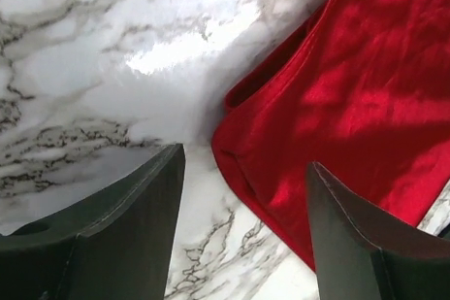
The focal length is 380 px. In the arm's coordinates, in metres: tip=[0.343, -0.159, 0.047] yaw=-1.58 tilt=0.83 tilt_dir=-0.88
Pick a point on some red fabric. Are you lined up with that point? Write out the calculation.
Red fabric: at (376, 92)
Where the gripper would land if lowered straight down: (208, 148)
Offset right in the image ≈ 0.125 m
Offset up in the image ≈ 0.001 m
Image right, in the arm's axes = (cos(yaw), sin(yaw)) = (cos(-1.58), sin(-1.58)) = (-0.009, -1.000)
Image up, in the arm's axes = (-sin(yaw), cos(yaw)) = (1.000, -0.009)
Move = offset right × image right + offset up × image up = 0.125 × (-0.009, -1.000) + 0.001 × (1.000, -0.009) = (0.000, -0.125) m
New position = tip + move = (0.343, -0.159) + (0.000, -0.125) = (0.343, -0.284) m
Length of the move = √(0.000² + (-0.125)²) = 0.125 m
Lined up (within 0.02 m)? 0.125 ≥ 0.02, so no
